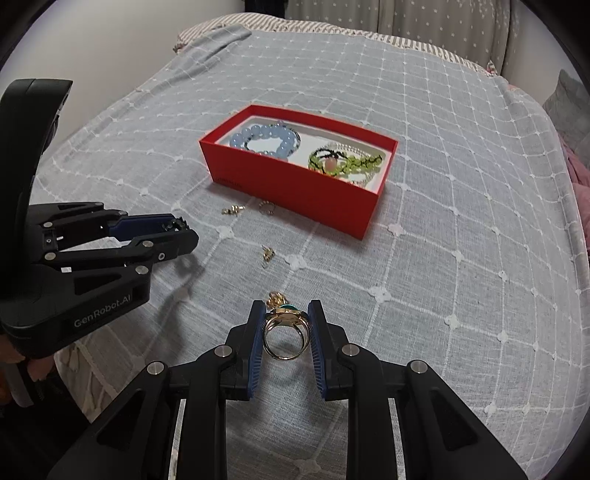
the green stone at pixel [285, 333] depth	15 centimeters
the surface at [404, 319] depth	15 centimeters
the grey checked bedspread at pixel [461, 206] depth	22 centimeters
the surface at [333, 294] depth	17 centimeters
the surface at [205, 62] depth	58 centimeters
